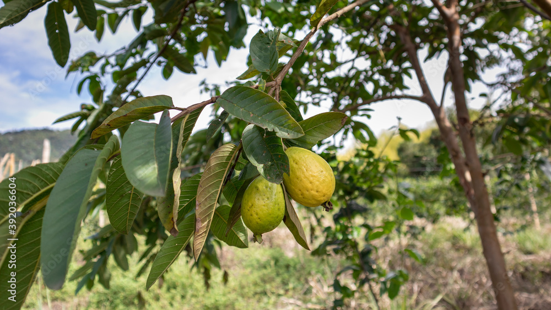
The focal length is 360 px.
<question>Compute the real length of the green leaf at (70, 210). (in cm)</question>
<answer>13.7</answer>
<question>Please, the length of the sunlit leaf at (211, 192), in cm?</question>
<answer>12.3</answer>
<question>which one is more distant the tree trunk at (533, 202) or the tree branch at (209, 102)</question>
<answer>tree trunk</answer>
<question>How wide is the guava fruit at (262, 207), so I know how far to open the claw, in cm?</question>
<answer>4.8</answer>
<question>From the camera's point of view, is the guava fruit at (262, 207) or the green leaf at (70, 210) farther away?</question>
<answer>guava fruit</answer>
